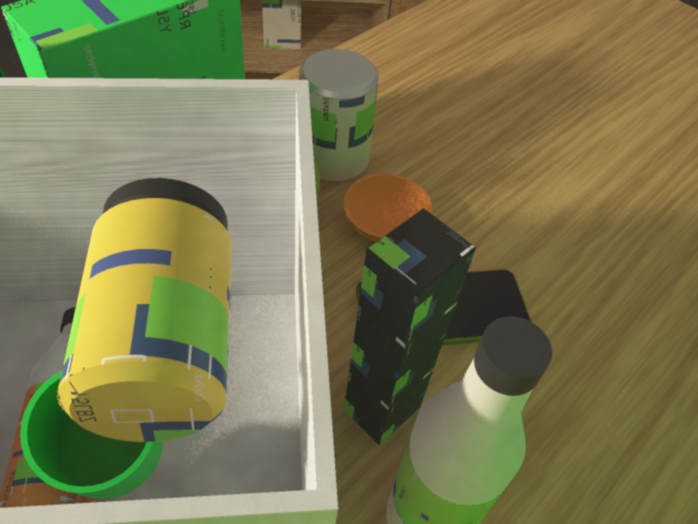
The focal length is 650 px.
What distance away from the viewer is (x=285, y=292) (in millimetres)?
561

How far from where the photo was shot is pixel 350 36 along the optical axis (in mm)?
1808

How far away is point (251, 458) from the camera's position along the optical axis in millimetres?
471

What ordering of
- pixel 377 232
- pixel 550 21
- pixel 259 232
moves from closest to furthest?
1. pixel 259 232
2. pixel 377 232
3. pixel 550 21

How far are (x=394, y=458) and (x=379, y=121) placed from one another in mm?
385

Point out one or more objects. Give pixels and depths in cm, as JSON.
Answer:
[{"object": "jar", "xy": [152, 315], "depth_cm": 28.8}, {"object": "bowl", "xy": [383, 203], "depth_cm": 63.7}, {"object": "bottle", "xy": [471, 431], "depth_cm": 31.2}, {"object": "box", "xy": [403, 320], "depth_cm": 35.9}]

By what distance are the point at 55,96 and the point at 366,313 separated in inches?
8.89

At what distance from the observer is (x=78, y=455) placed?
1.334ft

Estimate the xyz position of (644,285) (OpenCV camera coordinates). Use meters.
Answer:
(0.275, 0.022, 0.601)

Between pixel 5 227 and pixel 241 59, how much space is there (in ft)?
0.75

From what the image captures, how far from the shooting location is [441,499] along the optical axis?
0.35 meters

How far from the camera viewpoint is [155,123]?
40.7 cm

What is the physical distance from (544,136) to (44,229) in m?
0.52

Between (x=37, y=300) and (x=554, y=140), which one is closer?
(x=37, y=300)

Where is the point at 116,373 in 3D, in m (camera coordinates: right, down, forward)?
(-0.098, 0.047, 0.272)

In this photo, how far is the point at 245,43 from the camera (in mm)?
1753

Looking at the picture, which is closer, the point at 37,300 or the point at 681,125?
the point at 37,300

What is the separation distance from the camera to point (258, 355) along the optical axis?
524 mm
